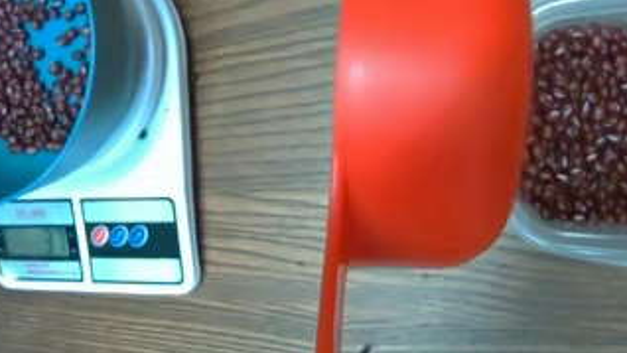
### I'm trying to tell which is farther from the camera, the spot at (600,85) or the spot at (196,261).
the spot at (196,261)

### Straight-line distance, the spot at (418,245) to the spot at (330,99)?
approximately 11.4 inches

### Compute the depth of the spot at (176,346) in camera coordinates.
approximately 16.6 inches

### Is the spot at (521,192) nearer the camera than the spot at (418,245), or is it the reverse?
the spot at (418,245)

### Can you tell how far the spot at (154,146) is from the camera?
approximately 15.4 inches

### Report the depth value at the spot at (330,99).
approximately 14.9 inches

